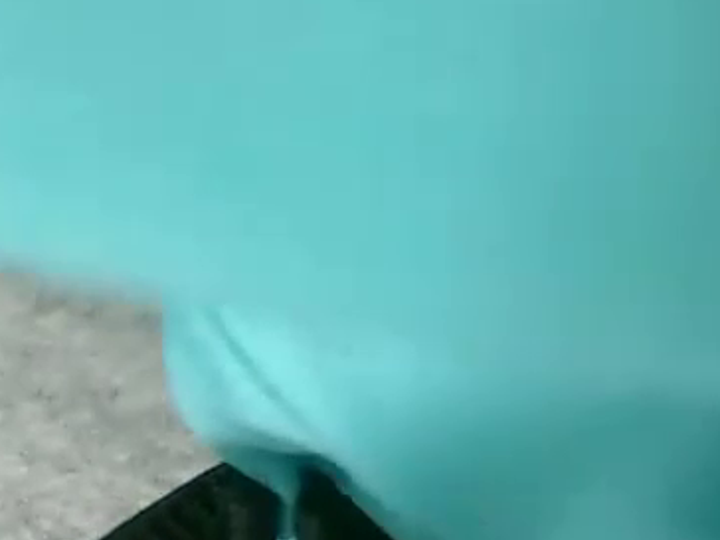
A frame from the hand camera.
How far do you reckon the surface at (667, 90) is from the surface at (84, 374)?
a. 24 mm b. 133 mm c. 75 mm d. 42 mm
c
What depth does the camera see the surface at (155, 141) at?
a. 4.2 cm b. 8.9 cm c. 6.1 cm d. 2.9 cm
b
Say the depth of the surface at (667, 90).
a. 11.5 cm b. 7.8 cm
b
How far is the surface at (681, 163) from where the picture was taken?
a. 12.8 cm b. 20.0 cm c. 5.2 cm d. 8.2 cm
d
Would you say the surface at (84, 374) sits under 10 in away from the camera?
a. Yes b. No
a
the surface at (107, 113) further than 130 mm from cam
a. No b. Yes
a
